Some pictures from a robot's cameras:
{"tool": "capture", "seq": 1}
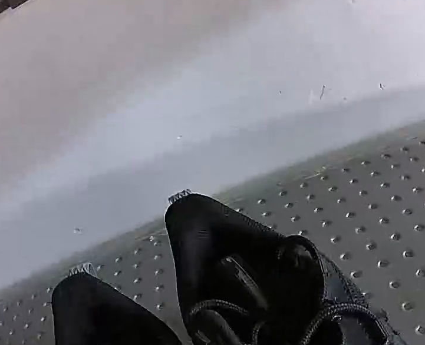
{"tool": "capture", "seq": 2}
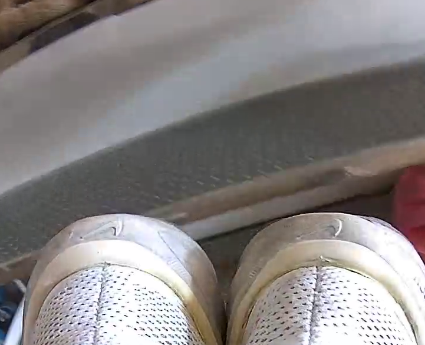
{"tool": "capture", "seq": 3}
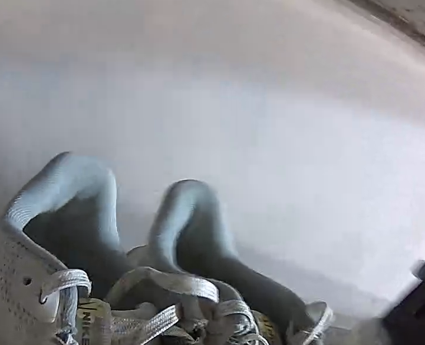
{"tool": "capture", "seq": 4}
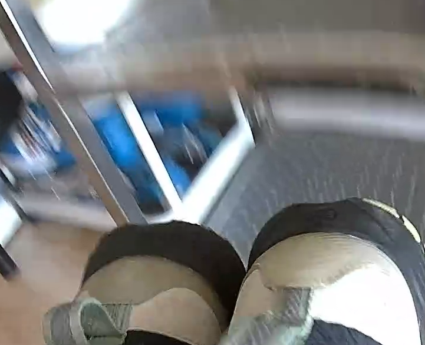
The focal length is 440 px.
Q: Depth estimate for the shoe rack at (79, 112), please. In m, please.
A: 0.321 meters
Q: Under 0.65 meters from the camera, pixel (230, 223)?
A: yes
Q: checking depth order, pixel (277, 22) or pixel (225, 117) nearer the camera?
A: pixel (277, 22)
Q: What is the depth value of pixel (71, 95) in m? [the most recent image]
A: 0.299 meters
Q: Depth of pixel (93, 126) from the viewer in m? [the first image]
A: 0.340 meters
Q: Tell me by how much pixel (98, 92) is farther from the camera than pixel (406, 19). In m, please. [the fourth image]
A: 0.079 meters
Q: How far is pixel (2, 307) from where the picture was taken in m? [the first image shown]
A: 0.382 meters
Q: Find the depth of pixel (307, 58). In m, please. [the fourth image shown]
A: 0.201 meters
